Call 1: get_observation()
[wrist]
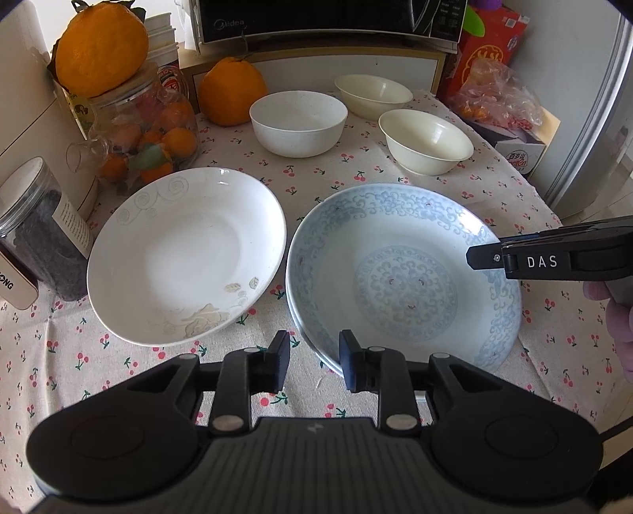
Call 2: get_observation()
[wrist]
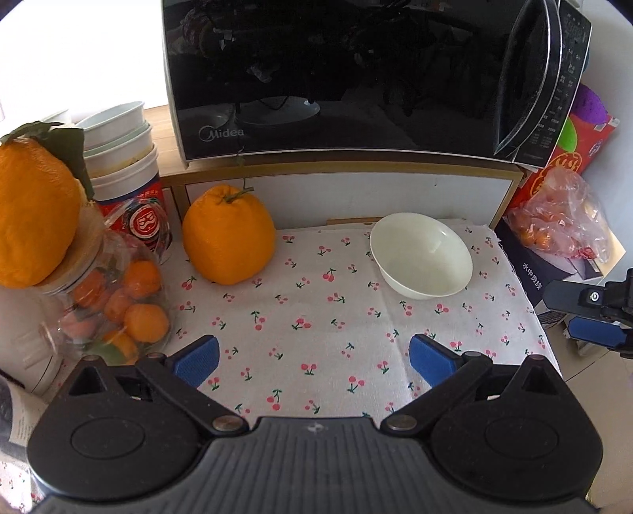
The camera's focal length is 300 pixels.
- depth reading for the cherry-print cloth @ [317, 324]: 278 mm
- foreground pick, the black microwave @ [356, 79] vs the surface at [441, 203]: The black microwave @ [356, 79]
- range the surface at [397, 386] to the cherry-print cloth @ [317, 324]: 96 mm
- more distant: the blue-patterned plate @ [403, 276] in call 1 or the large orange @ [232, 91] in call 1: The large orange
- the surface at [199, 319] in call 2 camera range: 267 mm
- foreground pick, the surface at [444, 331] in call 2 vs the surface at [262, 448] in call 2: The surface at [262, 448] in call 2
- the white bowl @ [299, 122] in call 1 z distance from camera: 343 mm
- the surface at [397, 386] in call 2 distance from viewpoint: 240 mm
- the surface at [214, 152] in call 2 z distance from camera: 238 mm
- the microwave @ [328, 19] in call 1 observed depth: 308 mm
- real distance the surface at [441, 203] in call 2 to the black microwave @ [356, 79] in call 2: 241 mm
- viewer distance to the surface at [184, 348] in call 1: 192 mm
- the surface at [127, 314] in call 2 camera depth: 214 mm
